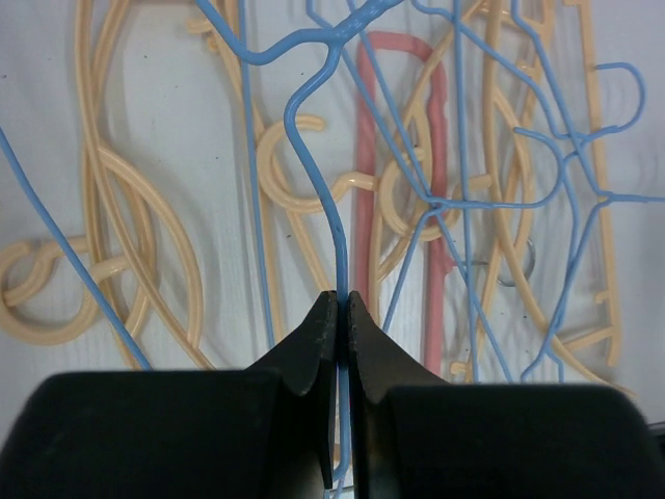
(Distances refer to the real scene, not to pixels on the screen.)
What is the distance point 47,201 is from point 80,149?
0.039 metres

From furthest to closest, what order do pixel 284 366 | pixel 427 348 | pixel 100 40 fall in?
pixel 427 348, pixel 100 40, pixel 284 366

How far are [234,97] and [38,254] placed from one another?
15.9 cm

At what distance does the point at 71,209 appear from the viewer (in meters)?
0.255

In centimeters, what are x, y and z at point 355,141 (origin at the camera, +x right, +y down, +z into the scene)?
(1.3, -7.9, 29.8)

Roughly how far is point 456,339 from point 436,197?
0.120 meters

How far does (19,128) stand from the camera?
0.247m

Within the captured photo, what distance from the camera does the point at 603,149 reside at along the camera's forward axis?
1.156 ft

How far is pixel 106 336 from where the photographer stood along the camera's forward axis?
0.264 m

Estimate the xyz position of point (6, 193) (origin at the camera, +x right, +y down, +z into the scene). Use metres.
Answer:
(-0.204, -0.035, 0.248)

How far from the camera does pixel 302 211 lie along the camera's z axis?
0.897 feet

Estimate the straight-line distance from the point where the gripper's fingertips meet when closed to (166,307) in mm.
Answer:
153

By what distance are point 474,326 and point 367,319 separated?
0.241 m

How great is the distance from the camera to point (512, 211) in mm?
319

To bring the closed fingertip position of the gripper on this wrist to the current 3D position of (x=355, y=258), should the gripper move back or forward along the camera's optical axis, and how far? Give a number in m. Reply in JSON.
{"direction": "forward", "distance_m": 0.150}

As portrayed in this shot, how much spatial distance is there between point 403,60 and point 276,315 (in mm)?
210

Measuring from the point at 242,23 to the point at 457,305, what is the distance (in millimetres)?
261

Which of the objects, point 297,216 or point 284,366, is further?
point 297,216

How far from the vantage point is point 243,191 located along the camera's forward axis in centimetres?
28.1

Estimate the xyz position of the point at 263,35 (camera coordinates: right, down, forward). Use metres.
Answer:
(-0.051, -0.148, 0.278)

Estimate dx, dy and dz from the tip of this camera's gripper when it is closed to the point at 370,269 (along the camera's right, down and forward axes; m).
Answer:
(0.022, -0.005, 0.143)

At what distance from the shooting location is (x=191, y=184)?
0.273 metres

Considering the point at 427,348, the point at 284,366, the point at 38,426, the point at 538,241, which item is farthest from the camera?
the point at 538,241

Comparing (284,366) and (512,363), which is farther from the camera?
(512,363)

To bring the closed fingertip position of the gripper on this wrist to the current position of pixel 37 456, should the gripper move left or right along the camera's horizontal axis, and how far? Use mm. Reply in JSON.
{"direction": "left", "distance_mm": 23}

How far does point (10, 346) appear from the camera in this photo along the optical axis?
252 mm

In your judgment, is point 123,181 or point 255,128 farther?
point 255,128
